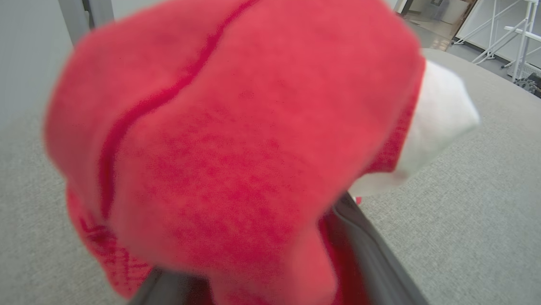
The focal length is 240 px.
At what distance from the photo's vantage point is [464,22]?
9.671 ft

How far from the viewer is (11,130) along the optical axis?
213 mm

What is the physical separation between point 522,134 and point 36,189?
58.3 centimetres

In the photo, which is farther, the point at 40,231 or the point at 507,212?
the point at 507,212

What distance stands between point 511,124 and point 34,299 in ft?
1.911

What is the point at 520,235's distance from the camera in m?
0.191

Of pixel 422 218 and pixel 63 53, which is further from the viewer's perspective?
pixel 63 53

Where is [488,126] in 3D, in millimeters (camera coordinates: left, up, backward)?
(-318, 37, -333)

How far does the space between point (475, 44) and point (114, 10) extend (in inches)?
153.27

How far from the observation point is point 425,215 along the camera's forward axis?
0.611 feet

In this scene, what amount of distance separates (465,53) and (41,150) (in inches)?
148.01

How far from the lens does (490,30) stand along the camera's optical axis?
2.660 m

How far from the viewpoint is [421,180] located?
0.702ft

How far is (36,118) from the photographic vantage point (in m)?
0.219

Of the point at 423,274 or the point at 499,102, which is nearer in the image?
the point at 423,274

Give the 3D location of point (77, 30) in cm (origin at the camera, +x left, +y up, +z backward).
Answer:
(35.1, 22.1, -41.1)

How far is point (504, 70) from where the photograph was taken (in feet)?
7.613
